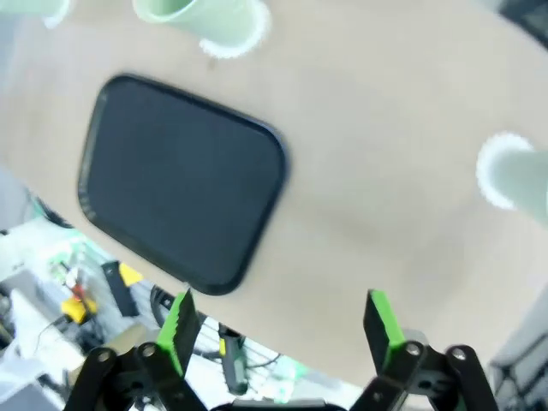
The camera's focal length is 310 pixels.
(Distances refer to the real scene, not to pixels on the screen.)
* **direct distance the spot at pixel x=254, y=291–the spot at pixel x=219, y=111:** 25.7 cm
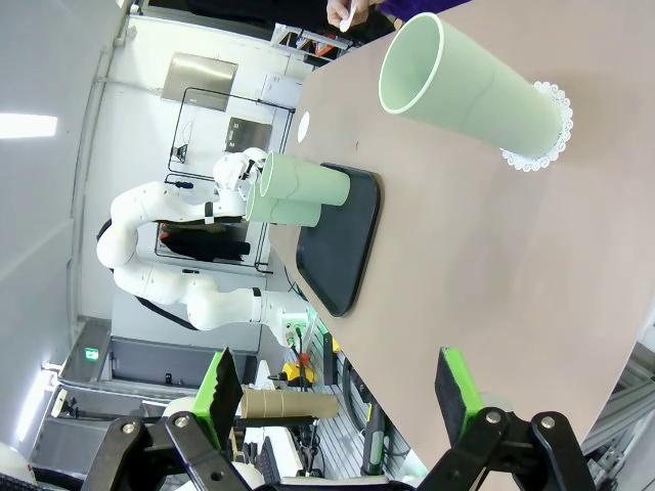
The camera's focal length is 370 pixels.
* **direct distance the spot at pixel x=562, y=397–the spot at pixel x=259, y=291:** 101.9 cm
